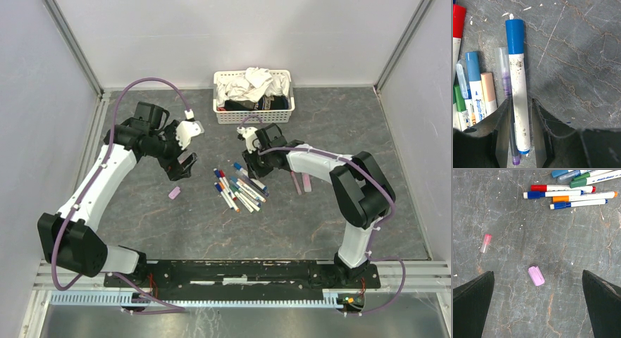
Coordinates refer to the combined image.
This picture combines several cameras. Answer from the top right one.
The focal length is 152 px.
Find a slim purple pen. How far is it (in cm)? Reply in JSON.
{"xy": [505, 77], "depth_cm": 15.7}
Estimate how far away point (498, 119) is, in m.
0.092
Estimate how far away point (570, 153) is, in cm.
4.2
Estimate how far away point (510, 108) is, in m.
0.134
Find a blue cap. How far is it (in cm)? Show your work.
Pixel: (515, 34)
Edges: (514, 19), (516, 54)
Size in the image = sqrt((516 - 514)**2 + (54 - 19)**2) = 35 px
Physical size ~ 2.8 cm
Distance = focal length * physical size / size in the image = 152 * 2.8 / 35 = 12.2 cm
